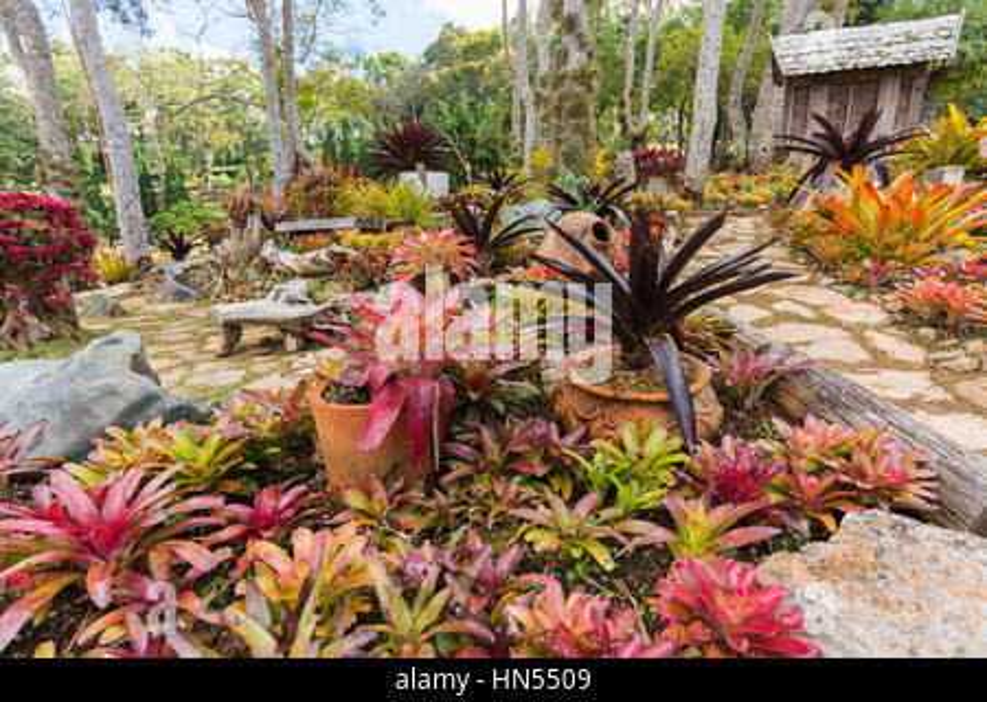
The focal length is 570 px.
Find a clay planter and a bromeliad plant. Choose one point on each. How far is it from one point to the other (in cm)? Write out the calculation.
Clay planter: at (632, 404), depth ≈ 170.7 cm
Bromeliad plant: at (663, 299), depth ≈ 170.0 cm
Offset across the image ≈ 32.6 cm
Depth offset = 170.7 - 170.0 = 0.7 cm
Total distance = √(offset across the image² + depth offset²) = √(32.6² + 0.7²) = 32.6 cm
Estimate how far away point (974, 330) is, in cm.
245.3
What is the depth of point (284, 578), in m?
1.323
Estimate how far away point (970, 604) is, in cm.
128.2
